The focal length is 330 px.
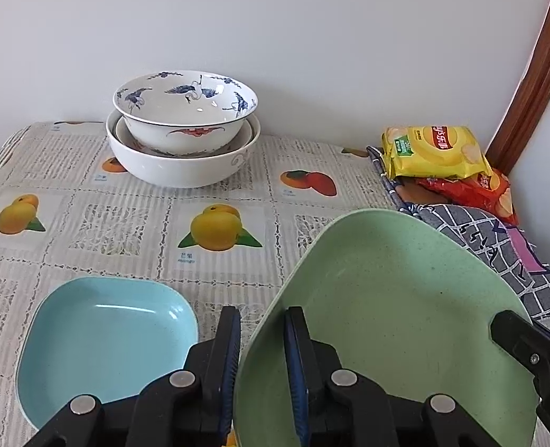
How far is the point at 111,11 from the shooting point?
14.24 inches

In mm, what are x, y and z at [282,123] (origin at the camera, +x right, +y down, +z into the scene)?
(14, -171, 543)

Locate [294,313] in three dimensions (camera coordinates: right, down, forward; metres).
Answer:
(0.007, 0.031, 0.111)

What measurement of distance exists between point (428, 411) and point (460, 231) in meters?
0.410

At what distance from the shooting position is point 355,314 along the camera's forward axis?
14.5 centimetres

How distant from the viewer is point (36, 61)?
372mm

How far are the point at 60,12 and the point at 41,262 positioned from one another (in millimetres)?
378

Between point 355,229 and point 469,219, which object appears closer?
point 355,229

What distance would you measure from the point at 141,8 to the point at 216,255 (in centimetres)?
37.5

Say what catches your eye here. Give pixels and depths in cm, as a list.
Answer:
- yellow crisp packet [435,152]: 47.2 cm
- pale blue rounded-square plastic plate [108,343]: 23.0 cm
- fruit-printed tablecloth [118,226]: 32.7 cm
- blue-and-white painted porcelain bowl [187,110]: 44.7 cm
- red crisp packet [477,189]: 48.1 cm
- speckled green rounded-square plate [398,343]: 14.3 cm

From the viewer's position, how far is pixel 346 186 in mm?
484

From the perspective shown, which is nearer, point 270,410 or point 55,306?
point 270,410

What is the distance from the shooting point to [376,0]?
413 millimetres

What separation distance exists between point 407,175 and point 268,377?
457mm

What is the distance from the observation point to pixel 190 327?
0.235 m

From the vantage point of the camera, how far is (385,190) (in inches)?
19.74

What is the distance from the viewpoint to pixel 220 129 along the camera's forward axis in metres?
0.340

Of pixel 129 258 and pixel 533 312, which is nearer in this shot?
pixel 129 258
